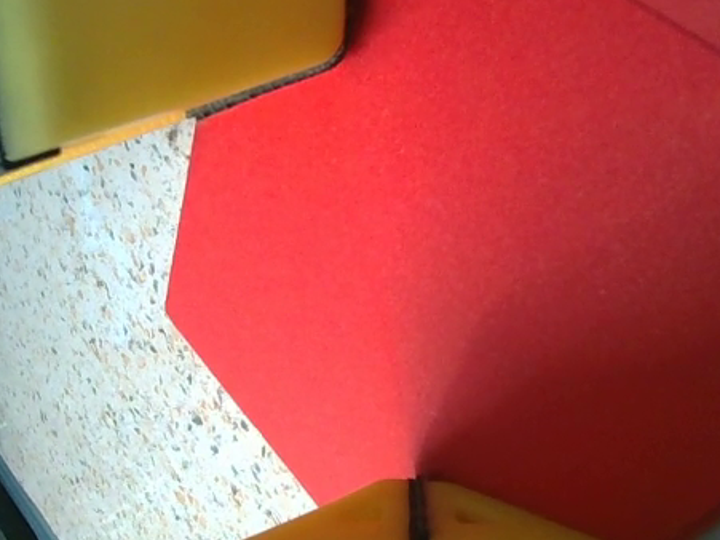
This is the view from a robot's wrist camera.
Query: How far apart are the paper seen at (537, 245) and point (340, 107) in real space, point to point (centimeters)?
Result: around 3.4 centimeters
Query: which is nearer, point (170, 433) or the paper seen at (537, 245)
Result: the paper seen at (537, 245)
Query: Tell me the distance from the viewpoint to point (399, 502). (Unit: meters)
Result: around 0.080 meters
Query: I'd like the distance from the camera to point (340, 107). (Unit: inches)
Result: around 3.3 inches
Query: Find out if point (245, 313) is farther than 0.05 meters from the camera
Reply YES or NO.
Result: YES
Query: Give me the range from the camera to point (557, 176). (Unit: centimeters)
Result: around 6.3 centimeters
